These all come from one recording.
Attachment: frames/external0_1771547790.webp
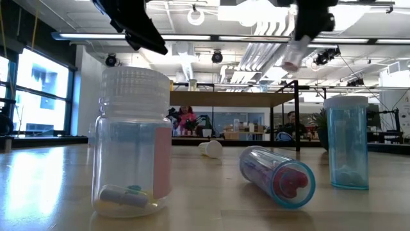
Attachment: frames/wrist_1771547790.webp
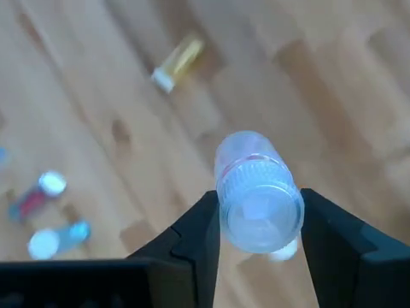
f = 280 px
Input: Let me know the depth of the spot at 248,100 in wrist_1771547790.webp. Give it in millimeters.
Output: roughly 307 millimeters
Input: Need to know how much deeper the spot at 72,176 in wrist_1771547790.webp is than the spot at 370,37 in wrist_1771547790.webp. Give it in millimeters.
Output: roughly 66 millimeters
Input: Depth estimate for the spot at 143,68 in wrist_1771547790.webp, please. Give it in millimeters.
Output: roughly 333 millimeters
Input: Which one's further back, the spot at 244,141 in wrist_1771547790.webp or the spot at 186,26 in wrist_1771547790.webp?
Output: the spot at 186,26 in wrist_1771547790.webp
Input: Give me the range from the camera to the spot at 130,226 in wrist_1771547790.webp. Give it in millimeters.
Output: roughly 331 millimeters
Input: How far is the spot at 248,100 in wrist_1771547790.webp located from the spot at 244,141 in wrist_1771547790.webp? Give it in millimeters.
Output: roughly 180 millimeters
